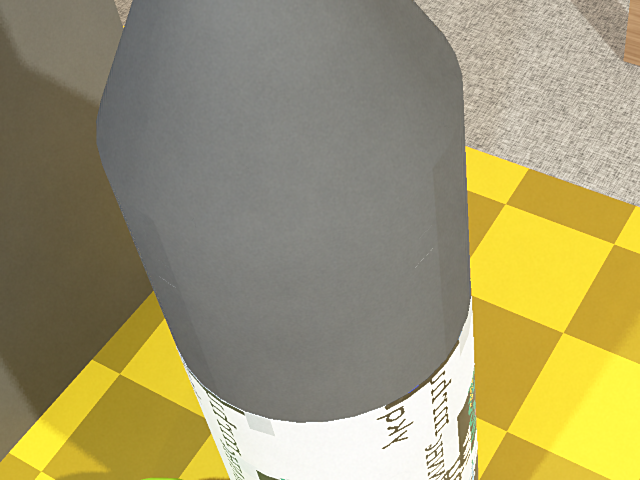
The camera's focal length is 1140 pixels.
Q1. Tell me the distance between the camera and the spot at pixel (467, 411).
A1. 13.8 inches.

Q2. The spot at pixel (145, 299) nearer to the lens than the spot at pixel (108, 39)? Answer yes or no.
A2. No.

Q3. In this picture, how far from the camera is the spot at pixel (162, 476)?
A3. 18.6 inches.

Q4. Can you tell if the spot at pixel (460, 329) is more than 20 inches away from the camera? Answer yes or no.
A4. No.

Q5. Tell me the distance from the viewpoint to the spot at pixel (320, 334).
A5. 10.6 inches.

